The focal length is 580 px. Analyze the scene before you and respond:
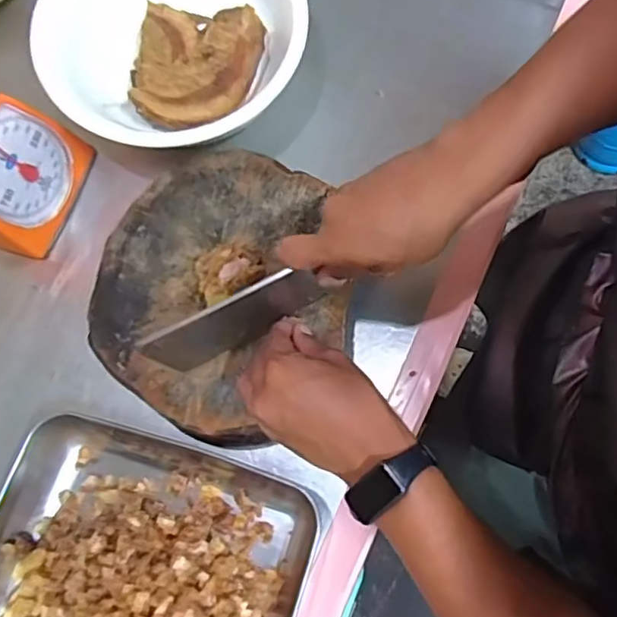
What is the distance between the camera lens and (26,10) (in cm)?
69.8

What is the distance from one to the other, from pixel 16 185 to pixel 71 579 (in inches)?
13.36

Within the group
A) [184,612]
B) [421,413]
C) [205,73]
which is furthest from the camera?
[205,73]

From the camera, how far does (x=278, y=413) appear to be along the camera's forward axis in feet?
1.27

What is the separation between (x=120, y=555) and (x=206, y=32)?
47.7cm

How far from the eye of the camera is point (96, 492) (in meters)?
0.53

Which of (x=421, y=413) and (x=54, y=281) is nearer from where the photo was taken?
(x=421, y=413)

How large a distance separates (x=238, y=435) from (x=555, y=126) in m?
0.33

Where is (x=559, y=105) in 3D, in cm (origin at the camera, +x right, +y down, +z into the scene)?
(15.3, -12.3, 33.4)

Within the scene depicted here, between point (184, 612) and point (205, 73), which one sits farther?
point (205, 73)

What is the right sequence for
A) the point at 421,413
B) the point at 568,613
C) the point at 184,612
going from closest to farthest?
the point at 568,613 < the point at 184,612 < the point at 421,413

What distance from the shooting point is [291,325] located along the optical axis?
18.58 inches

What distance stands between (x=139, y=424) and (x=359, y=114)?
369 millimetres

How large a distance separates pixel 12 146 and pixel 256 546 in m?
0.41

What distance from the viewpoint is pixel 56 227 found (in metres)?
0.60

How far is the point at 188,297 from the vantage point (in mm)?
524

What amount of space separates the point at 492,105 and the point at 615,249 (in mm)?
117

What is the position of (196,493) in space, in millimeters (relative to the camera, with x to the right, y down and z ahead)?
(-91, 156, 519)

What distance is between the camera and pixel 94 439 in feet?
1.75

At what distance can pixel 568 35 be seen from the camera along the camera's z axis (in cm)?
32.5

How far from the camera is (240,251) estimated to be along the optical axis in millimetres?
511

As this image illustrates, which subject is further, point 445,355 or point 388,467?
point 445,355

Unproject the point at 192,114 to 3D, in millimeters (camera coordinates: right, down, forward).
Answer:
(-106, -185, 570)
